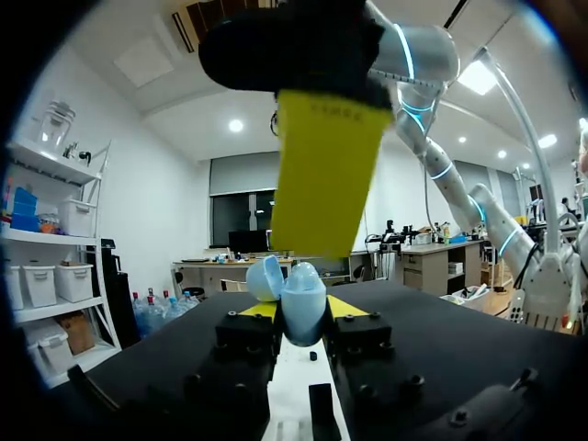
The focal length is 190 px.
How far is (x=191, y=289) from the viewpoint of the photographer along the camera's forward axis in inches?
79.89

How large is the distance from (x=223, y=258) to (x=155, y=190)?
1.288 meters

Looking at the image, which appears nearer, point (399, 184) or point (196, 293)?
point (196, 293)

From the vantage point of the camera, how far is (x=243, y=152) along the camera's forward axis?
296.2 cm

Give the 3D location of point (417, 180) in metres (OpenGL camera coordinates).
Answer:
(2.098, 0.801, -3.033)

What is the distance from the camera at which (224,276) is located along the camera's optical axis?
273.7cm

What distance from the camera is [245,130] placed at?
7.754ft

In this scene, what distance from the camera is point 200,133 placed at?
2182mm

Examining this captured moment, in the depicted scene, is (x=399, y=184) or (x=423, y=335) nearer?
(x=423, y=335)

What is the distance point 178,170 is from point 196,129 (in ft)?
2.560

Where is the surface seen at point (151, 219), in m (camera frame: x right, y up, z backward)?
(-1.866, 0.063, -1.841)

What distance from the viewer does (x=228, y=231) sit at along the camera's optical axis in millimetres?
3073

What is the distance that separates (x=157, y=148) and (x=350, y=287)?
2.752 m

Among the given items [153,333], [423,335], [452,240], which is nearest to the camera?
[423,335]

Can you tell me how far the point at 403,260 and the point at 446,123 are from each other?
2.125 meters

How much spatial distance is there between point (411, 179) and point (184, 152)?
3927 millimetres

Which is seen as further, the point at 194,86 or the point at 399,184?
the point at 399,184

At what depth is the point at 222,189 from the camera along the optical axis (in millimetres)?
3075

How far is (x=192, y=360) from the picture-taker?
20.7cm

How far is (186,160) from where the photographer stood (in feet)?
8.818

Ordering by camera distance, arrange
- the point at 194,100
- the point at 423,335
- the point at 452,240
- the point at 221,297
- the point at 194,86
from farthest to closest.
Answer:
the point at 452,240 → the point at 194,100 → the point at 194,86 → the point at 221,297 → the point at 423,335

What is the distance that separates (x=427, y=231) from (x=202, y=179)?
145.99 inches

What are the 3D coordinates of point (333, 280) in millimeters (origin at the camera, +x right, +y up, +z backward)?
(415, -778, -2570)
